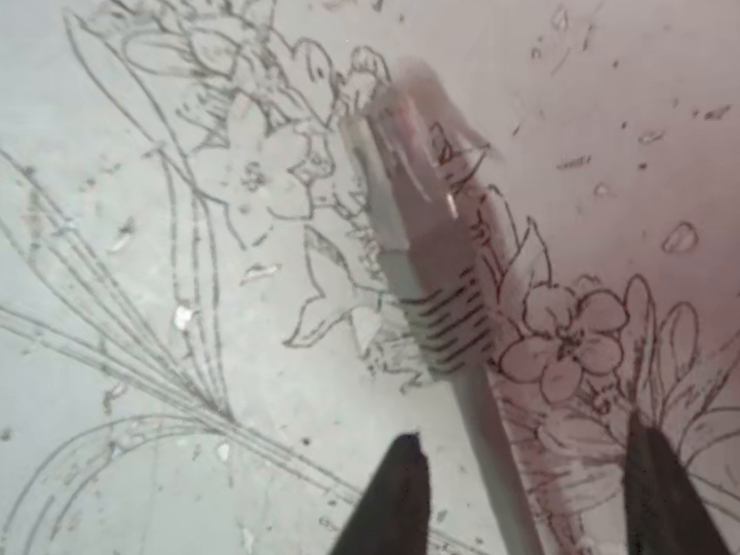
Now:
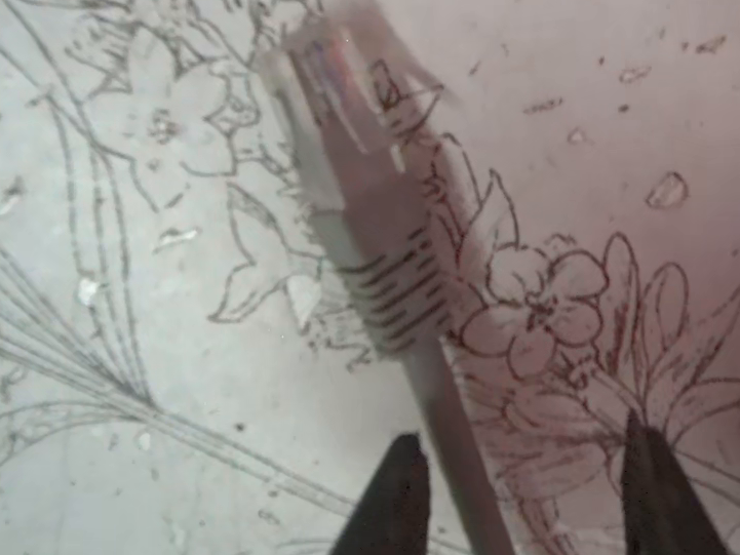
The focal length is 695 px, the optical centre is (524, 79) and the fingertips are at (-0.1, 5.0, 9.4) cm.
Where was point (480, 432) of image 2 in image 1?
[516, 451]
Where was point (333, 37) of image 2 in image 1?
[401, 104]
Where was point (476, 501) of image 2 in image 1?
[514, 515]
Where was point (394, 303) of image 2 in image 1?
[447, 331]
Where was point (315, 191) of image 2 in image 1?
[384, 233]
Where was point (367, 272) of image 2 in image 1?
[427, 303]
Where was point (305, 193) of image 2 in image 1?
[373, 235]
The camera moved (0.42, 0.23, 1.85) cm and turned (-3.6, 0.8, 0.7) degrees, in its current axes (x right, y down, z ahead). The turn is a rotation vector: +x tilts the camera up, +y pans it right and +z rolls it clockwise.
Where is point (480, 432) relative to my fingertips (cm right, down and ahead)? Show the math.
In image 1: (516, 451)
Lens distortion: small, but non-square pixels can throw off triangulation
Estimated depth ≈ 11.1 cm
Right of the camera ≈ -0.7 cm
Down from the camera ≈ 5.3 cm
From the fingertips = (right, down, depth) - fingertips = (-0.7, 5.3, 11.1) - (-0.1, 5.0, 9.4) = (-0.6, 0.3, 1.7) cm
Between the fingers? maybe
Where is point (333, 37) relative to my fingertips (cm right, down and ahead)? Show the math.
In image 1: (401, 104)
Lens distortion: small
Corrected for the turn = (401, 104) rotated by (3.6, -0.8, -0.7) degrees = (391, 62)
Disparity in x = 391 - 333 = 58 px
Pixels from centre = 391 - 524 = -133 px
Depth = (focal length × move right - pixels from centre × move ahead) / disparity = (695 × 0.42 - (-133) × 1.85) / 58 = (291.9 - (-246.05)) / 58 = 537.95 / 58 = 9.3 cm
Right of the camera = (x - centre x) × depth / focal length = (333 - 524) × 9.3 / 695 = -2.6 cm
Down from the camera = (y - centre y) × depth / focal length = (37 - 79) × 9.3 / 695 = -0.6 cm
From the fingertips = (right, down, depth) - fingertips = (-2.6, -0.6, 9.3) - (-0.1, 5.0, 9.4) = (-2.5, -5.6, -0.1) cm
Between the fingers? no
